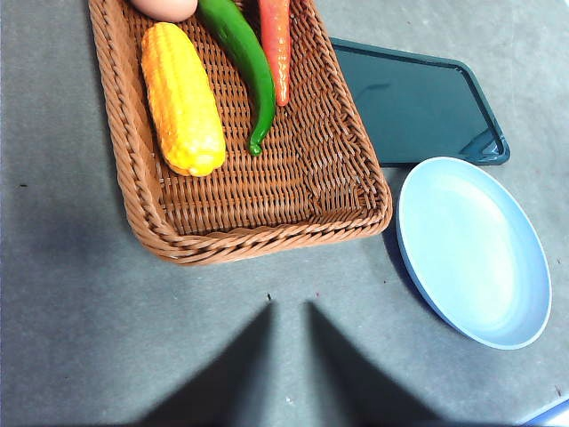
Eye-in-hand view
Input: is the camera less than 18cm away from the green pepper at (x=241, y=53)
Output: no
Input: Say how far the green pepper at (x=241, y=53) is from the red-orange carrot at (x=276, y=45).
Output: 3.4cm
Input: Say whether pixel (x=254, y=20) is located less than 21cm from the camera that shot this.
Output: no
Input: Estimate depth: pixel (x=550, y=253).
Output: 50.0cm
Input: Along the viewing direction, how far away is pixel (x=347, y=213)?
Output: 32.4cm
Input: Which is closer to where the photo was taken from, the red-orange carrot at (x=276, y=45) or the brown wicker basket at (x=268, y=241)?
Output: the brown wicker basket
Input: Which is farther away in this picture, pixel (x=84, y=197) or pixel (x=265, y=132)?
Output: pixel (x=265, y=132)
Input: Estimate, in the real 3D scene, the distance from the brown wicker basket at (x=268, y=241) to the yellow-orange corn at (x=182, y=99).
Output: 11.4cm
